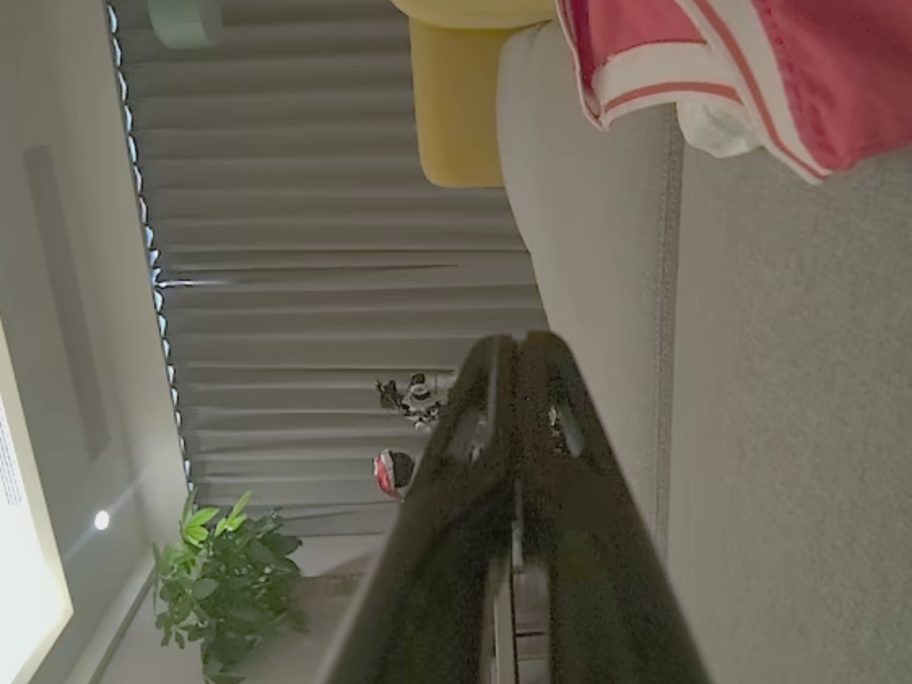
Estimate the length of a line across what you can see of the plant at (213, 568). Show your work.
Real size ≈ 62.1 cm
Opposite edges: (181, 527), (267, 637)
Size in the image = √((267 − 181)² + (637 − 527)²) = 140 px
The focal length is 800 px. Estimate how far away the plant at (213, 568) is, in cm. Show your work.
Depth = focal length × real size / size in the image = 800 × 62.1 / 140 = 354.9 cm
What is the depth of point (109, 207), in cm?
387.3
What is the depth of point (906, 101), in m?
0.170
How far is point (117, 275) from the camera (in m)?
3.965
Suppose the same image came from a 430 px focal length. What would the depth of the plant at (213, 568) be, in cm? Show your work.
Depth = focal length × real size / size in the image = 430 × 62.1 / 140 = 190.7 cm
